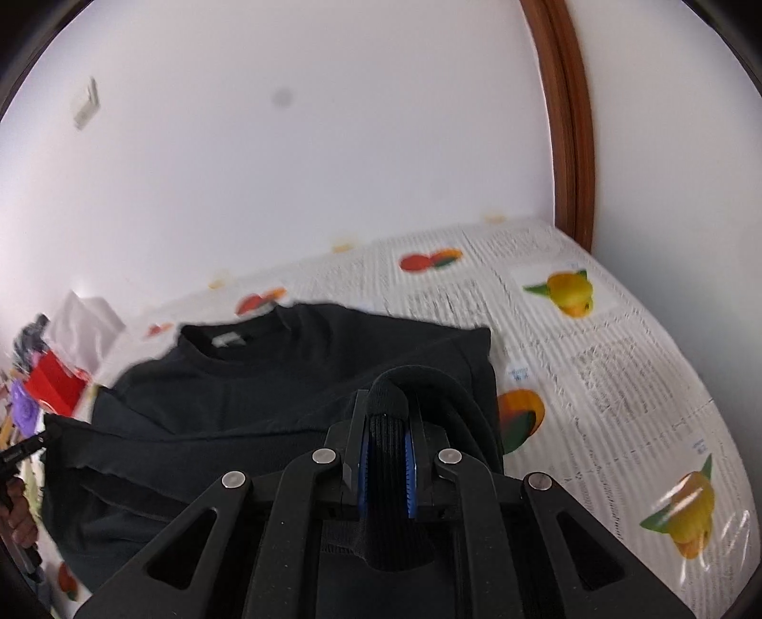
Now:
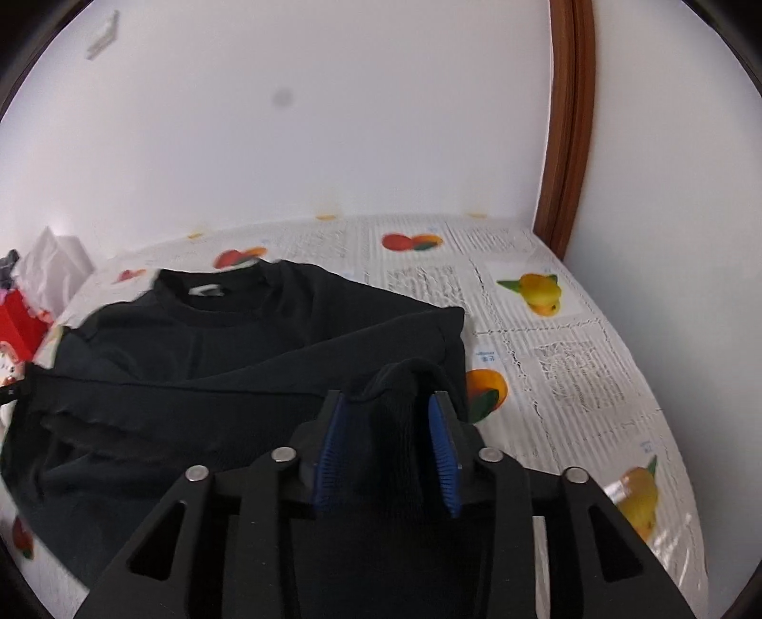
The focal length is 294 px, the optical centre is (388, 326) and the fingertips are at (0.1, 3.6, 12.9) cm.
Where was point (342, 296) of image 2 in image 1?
[361, 331]
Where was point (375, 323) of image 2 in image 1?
[396, 355]
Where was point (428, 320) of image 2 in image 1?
[450, 346]
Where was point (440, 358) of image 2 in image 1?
[467, 385]
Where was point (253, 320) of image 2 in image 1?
[275, 365]
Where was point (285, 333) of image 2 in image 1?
[308, 375]
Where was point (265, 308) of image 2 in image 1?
[285, 352]
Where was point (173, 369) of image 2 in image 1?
[203, 420]
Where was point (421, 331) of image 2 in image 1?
[444, 358]
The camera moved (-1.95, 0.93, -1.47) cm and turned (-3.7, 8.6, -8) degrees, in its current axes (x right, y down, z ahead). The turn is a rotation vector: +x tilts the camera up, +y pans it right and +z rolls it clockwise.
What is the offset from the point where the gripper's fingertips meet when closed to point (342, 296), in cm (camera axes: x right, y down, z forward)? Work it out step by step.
In image 1: (361, 331)
Lens distortion: small
With the camera's turn undone = (361, 331) rotated by (3.7, -8.6, 8) degrees = (316, 305)
Parallax in x = 316 − 342 = -26 px
Pixels from centre = 316 − 388 = -72 px
Depth = (focal length × move right − pixels from centre × move ahead) ÷ parallax = (294 × (-1.95) − (-72) × (-1.47)) ÷ (-26) = (-573.3 − 105.84) ÷ (-26) = -679.14 ÷ (-26) = 26.1 cm
Right of the camera = (x − centre x) × depth ÷ focal length = (342 − 388) × 26.1 ÷ 294 = -4.1 cm
Down from the camera = (y − centre y) × depth ÷ focal length = (296 − 326) × 26.1 ÷ 294 = -2.7 cm
Offset = (right, down, depth) − fingertips = (-4.1, -2.7, 26.1) − (0.1, 3.6, 12.9) = (-4.2, -6.3, 13.2) cm
Between the fingers? no
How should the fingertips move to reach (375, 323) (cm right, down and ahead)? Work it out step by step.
In image 1: (396, 355)
Lens distortion: small
With the camera's turn undone = (396, 355) rotated by (3.7, -8.6, 8) degrees = (349, 334)
Parallax in x = 349 − 375 = -26 px
Pixels from centre = 349 − 388 = -39 px
Depth = (focal length × move right − pixels from centre × move ahead) ÷ parallax = (294 × (-1.95) − (-39) × (-1.47)) ÷ (-26) = (-573.3 − 57.33) ÷ (-26) = -630.63 ÷ (-26) = 24.3 cm
Right of the camera = (x − centre x) × depth ÷ focal length = (375 − 388) × 24.3 ÷ 294 = -1.1 cm
Down from the camera = (y − centre y) × depth ÷ focal length = (323 − 326) × 24.3 ÷ 294 = -0.2 cm
Offset = (right, down, depth) − fingertips = (-1.1, -0.2, 24.3) − (0.1, 3.6, 12.9) = (-1.2, -3.8, 11.4) cm
Between the fingers? no
